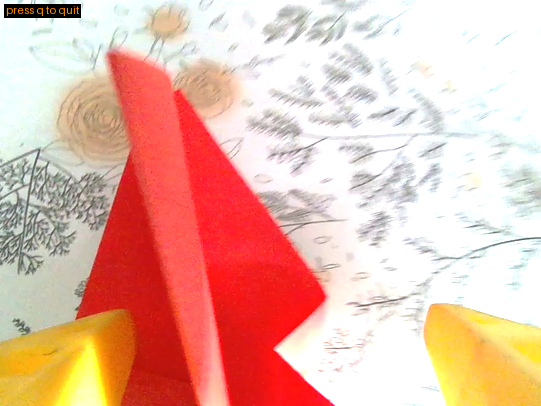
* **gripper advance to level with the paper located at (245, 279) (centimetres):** 3.6
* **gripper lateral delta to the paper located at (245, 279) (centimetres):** left 1.3
